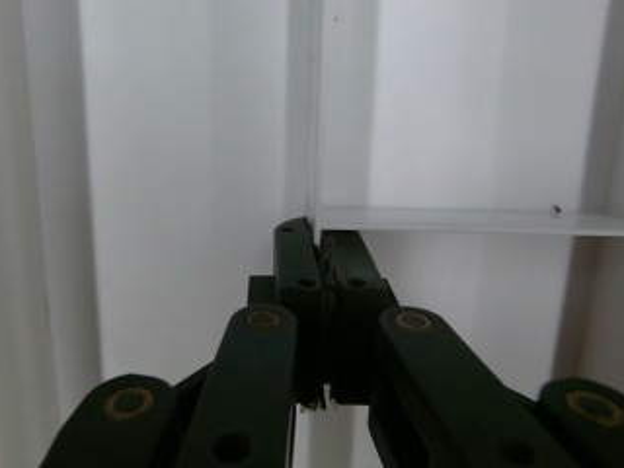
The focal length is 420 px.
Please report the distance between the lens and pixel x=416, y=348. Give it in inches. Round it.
3 in
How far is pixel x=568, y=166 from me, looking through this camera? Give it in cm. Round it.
17 cm
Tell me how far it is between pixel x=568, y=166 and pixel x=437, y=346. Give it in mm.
140 mm
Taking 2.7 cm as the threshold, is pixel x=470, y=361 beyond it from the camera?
yes
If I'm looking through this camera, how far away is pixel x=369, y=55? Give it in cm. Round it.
16 cm
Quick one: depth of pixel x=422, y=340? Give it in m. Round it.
0.07 m
